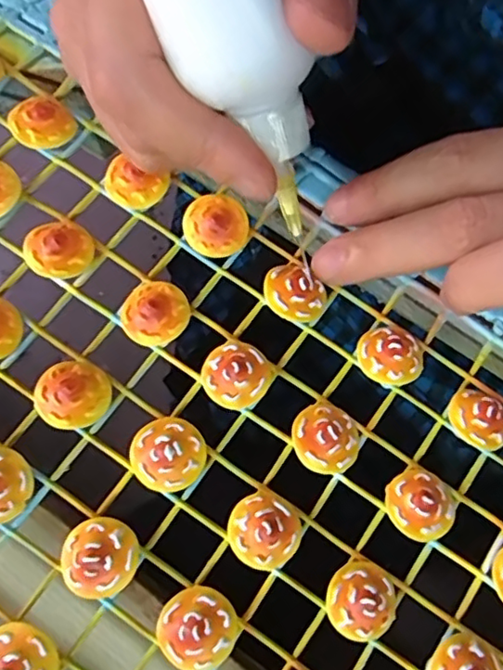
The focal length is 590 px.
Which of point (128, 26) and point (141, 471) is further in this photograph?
point (141, 471)

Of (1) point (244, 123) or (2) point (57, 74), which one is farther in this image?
(2) point (57, 74)

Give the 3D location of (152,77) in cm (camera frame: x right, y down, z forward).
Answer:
(-2.1, -5.6, 13.5)

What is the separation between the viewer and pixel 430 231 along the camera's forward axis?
0.16 m

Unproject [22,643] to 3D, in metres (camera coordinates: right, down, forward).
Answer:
(-0.056, 0.076, 0.145)

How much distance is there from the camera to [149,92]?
135 millimetres

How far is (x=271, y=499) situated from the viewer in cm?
16.0

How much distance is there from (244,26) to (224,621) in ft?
0.45

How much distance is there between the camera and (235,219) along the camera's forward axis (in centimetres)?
18.5

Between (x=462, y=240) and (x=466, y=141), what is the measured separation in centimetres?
2.9

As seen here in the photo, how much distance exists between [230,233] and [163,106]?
0.05 meters

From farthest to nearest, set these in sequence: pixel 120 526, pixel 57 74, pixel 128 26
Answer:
pixel 57 74 > pixel 120 526 > pixel 128 26

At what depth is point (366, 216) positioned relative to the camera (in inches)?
7.02

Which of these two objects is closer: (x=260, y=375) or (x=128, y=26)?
(x=128, y=26)

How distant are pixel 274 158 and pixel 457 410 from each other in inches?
3.45

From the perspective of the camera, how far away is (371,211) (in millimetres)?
176

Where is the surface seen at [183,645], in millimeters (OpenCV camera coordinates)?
(-17, 78, 145)

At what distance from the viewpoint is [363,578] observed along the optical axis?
6.00 inches

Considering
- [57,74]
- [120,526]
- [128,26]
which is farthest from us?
[57,74]

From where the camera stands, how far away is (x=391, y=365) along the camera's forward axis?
0.554 ft

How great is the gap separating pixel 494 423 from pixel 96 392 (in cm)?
11.4

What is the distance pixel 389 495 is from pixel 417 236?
0.238 feet

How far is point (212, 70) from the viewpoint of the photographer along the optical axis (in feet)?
0.43
